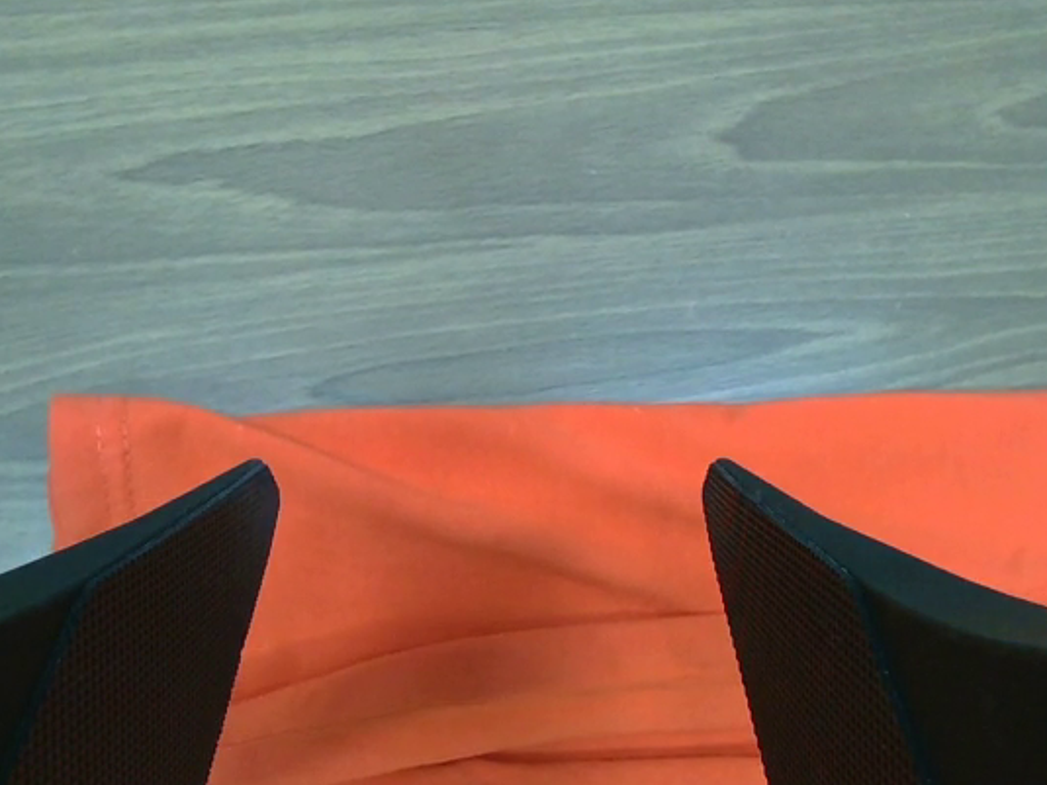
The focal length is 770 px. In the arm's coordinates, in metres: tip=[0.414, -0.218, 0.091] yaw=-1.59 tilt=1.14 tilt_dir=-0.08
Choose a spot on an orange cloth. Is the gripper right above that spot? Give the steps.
Orange cloth: pixel (488, 658)
Where the gripper would land: (463, 511)
Gap right in the image ≈ 0.007 m
Gap up in the image ≈ -0.038 m
Image right, in the arm's axes = (cos(yaw), sin(yaw)) = (cos(-1.59), sin(-1.59)) = (-0.019, -1.000)
Image up, in the arm's axes = (-sin(yaw), cos(yaw)) = (1.000, -0.019)
Move = gap right · image right + gap up · image up = 0.007 · (-0.019, -1.000) + (-0.038) · (1.000, -0.019) = (-0.038, -0.006) m
Target = tip + move = (0.414, -0.218) + (-0.038, -0.006) = (0.376, -0.224) m
Distance to move = √((-0.038)² + (-0.006)²) = 0.038 m
Lined up (within 0.02 m)? 0.038 ≥ 0.02, so no
